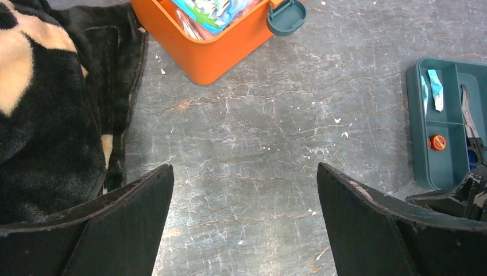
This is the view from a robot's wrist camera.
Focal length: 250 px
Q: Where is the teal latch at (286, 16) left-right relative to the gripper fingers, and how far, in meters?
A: right: 0.047 m
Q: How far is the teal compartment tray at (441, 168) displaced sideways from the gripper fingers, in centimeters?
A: right: 31.6 cm
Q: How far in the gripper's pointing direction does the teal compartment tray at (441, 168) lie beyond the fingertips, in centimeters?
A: about 13.2 cm
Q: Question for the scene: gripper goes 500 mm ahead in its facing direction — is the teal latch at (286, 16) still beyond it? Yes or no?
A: no
